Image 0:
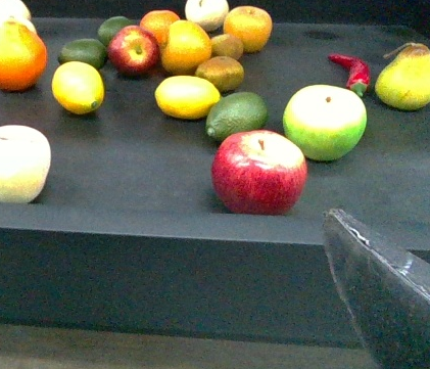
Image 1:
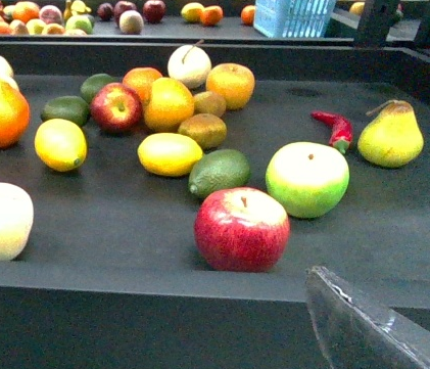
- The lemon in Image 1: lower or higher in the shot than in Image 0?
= lower
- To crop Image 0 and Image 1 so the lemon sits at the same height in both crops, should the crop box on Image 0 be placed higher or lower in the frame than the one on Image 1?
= higher
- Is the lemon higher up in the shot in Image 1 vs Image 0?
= no
